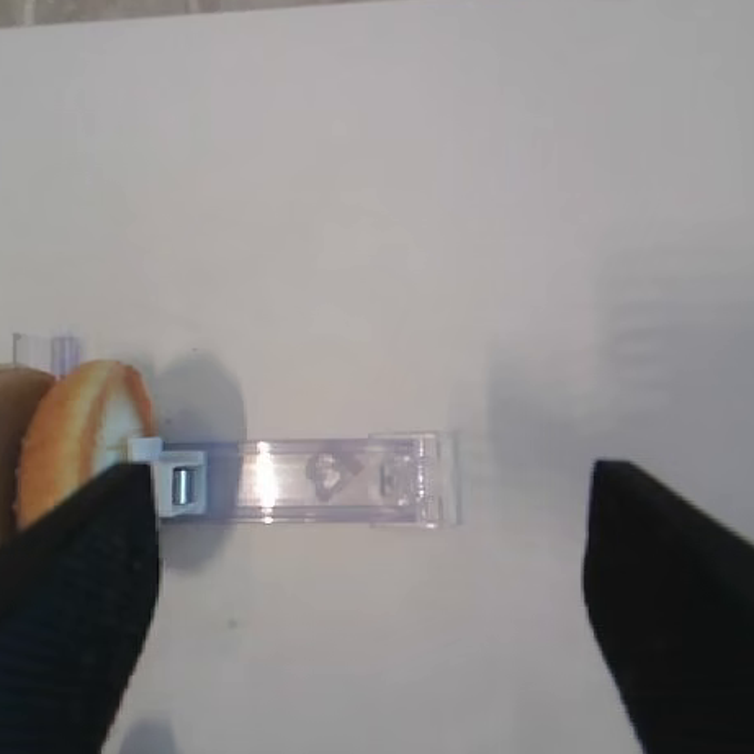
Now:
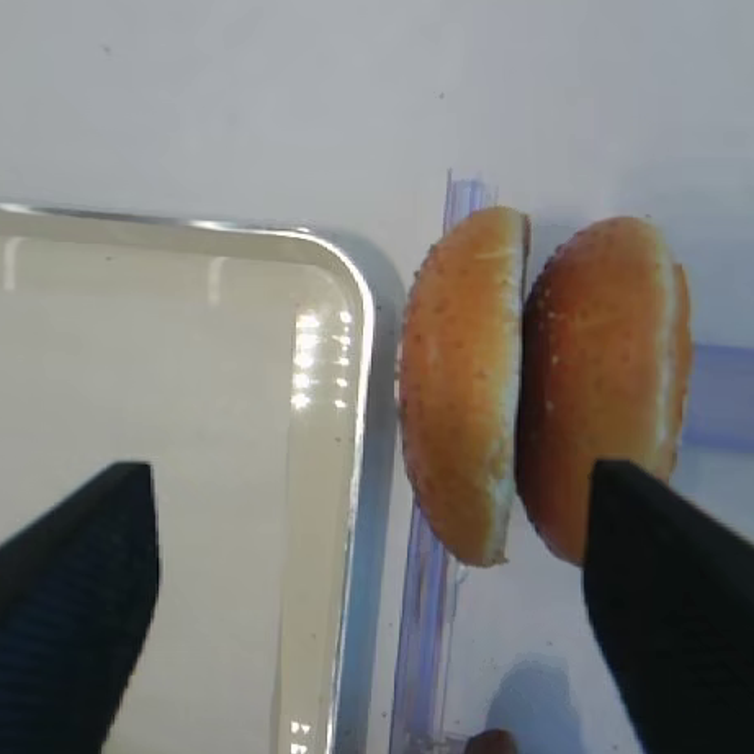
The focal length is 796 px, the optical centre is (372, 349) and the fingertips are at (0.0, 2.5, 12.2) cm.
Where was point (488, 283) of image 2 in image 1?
out of view
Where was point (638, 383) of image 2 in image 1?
[48, 482]
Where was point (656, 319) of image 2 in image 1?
[63, 436]
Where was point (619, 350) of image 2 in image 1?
[36, 461]
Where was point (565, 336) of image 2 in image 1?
[19, 454]
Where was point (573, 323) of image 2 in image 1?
[24, 443]
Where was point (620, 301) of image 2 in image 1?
[46, 426]
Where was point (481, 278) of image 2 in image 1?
out of view
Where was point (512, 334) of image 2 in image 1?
out of view
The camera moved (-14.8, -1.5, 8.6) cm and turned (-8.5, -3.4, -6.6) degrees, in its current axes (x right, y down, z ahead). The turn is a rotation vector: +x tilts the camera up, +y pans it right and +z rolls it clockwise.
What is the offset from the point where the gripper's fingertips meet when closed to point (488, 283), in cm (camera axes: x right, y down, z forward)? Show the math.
Match in image 1: out of view, so can't triangulate
Depth ≈ 17.5 cm
Right of the camera = (x - centre x) * depth / focal length = (488 - 372) * 17.5 / 796 = 2.6 cm
Down from the camera = (y - centre y) * depth / focal length = (283 - 349) * 17.5 / 796 = -1.5 cm
From the fingertips = (right, down, depth) - fingertips = (2.6, -1.5, 17.5) - (0.0, 2.5, 12.2) = (2.6, -4.0, 5.3) cm
Between the fingers? no
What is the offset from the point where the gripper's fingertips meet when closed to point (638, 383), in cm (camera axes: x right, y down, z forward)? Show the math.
Match in image 1: (48, 482)
Lens distortion: small
Without the rotation = (48, 482) rotated by (8.5, 3.4, 6.6) degrees = (99, 327)
Parallax in x = 99 - 638 = -539 px
Pixels from centre = 99 - 372 = -273 px
Depth = (focal length * move right - pixels from centre * move ahead) / parallax = (796 * (-14.8) - (-273) * 8.6) / (-539) = (-11780.8 - (-2347.8)) / (-539) = -9433 / (-539) = 17.5 cm
Right of the camera = (x - centre x) * depth / focal length = (638 - 372) * 17.5 / 796 = 5.8 cm
Down from the camera = (y - centre y) * depth / focal length = (383 - 349) * 17.5 / 796 = 0.7 cm
From the fingertips = (right, down, depth) - fingertips = (5.8, 0.7, 17.5) - (0.0, 2.5, 12.2) = (5.8, -1.8, 5.3) cm
Between the fingers? no
